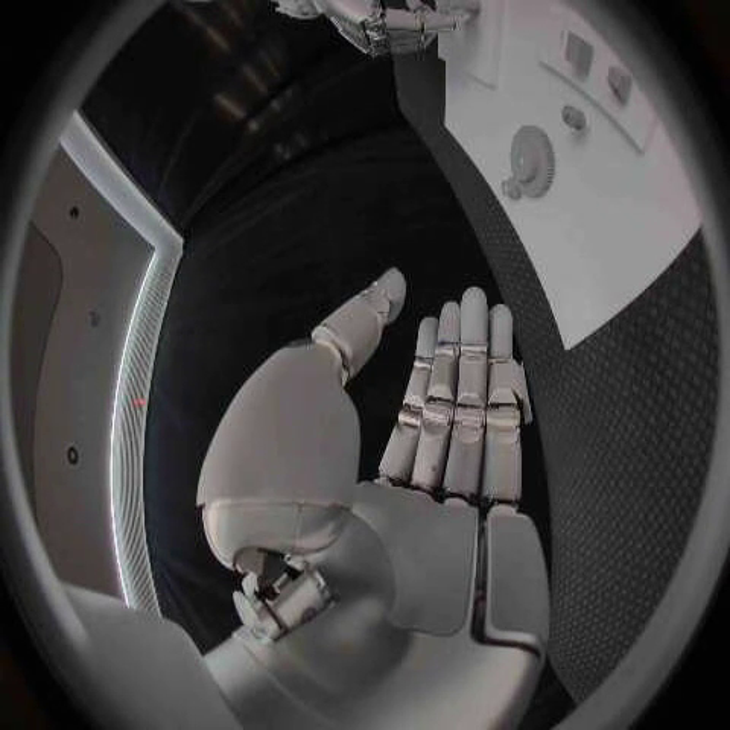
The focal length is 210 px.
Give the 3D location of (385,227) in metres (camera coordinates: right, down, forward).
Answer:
(0.071, -0.462, 0.790)

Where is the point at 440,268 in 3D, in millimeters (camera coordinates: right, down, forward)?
(232, -251, 618)

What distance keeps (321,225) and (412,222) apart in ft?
1.353

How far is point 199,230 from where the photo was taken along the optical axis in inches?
44.69

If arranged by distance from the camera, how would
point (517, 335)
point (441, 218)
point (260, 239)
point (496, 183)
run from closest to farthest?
point (496, 183) < point (517, 335) < point (441, 218) < point (260, 239)

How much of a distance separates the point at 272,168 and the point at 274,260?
662 mm

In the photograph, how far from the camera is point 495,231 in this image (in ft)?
0.824

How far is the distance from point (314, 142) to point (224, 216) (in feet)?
2.386

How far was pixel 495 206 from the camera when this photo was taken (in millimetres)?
229

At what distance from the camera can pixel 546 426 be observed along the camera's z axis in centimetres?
21.4

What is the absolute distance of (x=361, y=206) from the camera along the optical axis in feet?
2.754

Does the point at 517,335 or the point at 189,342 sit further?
the point at 189,342

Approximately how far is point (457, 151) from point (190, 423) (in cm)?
117.6

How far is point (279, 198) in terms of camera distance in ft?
3.207

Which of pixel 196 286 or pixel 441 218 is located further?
pixel 196 286

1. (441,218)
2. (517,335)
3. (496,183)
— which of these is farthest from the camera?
(441,218)

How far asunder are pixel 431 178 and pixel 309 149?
2.553ft

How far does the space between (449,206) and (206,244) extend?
1509mm

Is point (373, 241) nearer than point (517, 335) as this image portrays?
No

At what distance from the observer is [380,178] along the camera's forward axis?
857 mm

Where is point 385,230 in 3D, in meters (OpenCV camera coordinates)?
(0.070, -0.448, 0.787)

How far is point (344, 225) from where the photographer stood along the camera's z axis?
832 millimetres

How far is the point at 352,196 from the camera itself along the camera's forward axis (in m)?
0.863
